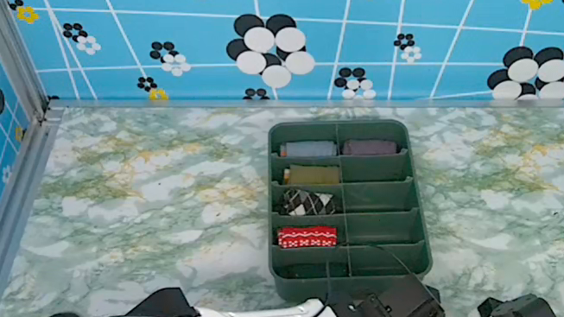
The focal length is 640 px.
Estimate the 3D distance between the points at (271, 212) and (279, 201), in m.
0.047
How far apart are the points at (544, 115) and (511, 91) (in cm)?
8.0
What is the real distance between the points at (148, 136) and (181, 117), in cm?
7.4
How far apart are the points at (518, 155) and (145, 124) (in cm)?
69.0
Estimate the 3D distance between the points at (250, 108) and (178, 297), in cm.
73.9
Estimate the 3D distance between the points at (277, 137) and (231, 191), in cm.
12.5
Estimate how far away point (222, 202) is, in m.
1.085
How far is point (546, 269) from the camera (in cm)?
100.0
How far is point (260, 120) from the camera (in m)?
1.214
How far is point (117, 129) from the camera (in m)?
1.190
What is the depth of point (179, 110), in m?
1.220
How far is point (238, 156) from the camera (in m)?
1.150
